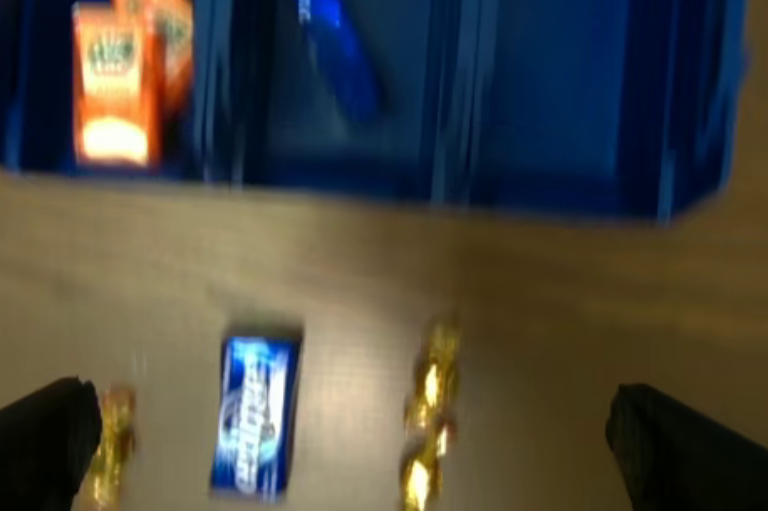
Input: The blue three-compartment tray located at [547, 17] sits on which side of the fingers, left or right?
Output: right
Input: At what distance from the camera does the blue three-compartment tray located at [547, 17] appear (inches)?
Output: approx. 11.2 inches
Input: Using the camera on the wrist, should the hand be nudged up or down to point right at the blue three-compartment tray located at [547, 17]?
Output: up
